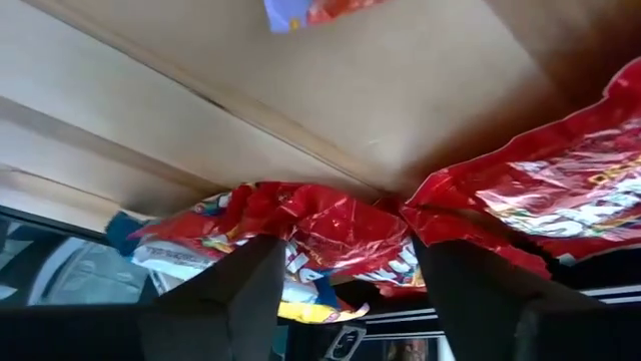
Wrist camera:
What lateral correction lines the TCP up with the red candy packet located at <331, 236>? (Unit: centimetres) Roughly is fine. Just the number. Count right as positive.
-1
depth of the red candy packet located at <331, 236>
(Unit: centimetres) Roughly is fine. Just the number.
10
